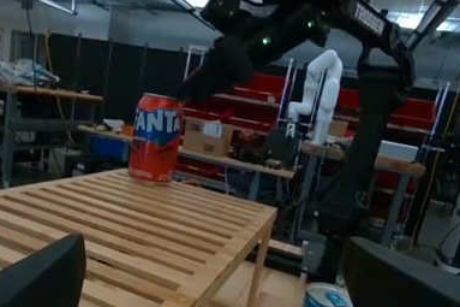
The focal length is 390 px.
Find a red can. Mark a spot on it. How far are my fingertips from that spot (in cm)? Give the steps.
Where the fingertips would meet: at (224, 258), depth ~ 11.0 cm
Red can: at (160, 110), depth ~ 50.9 cm
Ahead = object depth - fingertip depth = 50.9 - 11.0 = 39.9 cm
Right of the fingertips ~ -4.7 cm
Down from the fingertips ~ -12.4 cm
Total distance = sqrt(ahead**2 + right**2 + down**2) = sqrt(39.9**2 + (-4.7)**2 + (-12.4)**2) = 42.0 cm
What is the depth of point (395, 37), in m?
0.64
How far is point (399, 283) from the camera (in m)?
0.09
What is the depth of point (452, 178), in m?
3.47
